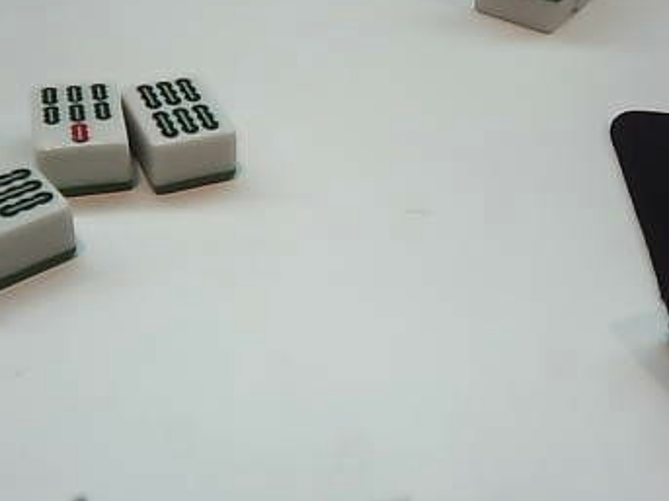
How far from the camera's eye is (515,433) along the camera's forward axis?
0.855 ft

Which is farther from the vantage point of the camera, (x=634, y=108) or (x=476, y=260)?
(x=634, y=108)

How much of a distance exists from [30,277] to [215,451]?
9.6 cm

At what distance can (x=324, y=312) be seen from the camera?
11.53 inches

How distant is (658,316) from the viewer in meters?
0.301

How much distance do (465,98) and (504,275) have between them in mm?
119

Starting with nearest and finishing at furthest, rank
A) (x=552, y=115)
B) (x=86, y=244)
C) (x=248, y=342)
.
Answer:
(x=248, y=342) < (x=86, y=244) < (x=552, y=115)

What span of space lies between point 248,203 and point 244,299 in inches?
2.04

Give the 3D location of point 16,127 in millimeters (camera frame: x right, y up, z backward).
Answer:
(-132, 51, -363)

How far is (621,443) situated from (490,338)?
0.165 ft

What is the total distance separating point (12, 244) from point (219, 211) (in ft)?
0.251

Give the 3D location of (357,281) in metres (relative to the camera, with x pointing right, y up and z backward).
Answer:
(0.008, -0.011, -0.305)

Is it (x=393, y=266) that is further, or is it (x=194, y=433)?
(x=393, y=266)

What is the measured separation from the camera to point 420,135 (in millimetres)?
377

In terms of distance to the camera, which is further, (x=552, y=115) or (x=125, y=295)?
(x=552, y=115)

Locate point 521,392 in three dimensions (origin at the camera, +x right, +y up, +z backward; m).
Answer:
(0.057, -0.043, -0.273)

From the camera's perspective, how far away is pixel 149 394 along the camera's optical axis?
0.262 m

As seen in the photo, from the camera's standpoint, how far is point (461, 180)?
1.161 ft

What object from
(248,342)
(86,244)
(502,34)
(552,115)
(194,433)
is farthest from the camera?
(502,34)

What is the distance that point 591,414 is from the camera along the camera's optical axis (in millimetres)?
268

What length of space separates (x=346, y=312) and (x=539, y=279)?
0.232 feet

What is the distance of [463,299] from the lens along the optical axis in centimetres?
30.2

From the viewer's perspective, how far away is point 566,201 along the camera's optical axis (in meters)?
0.348
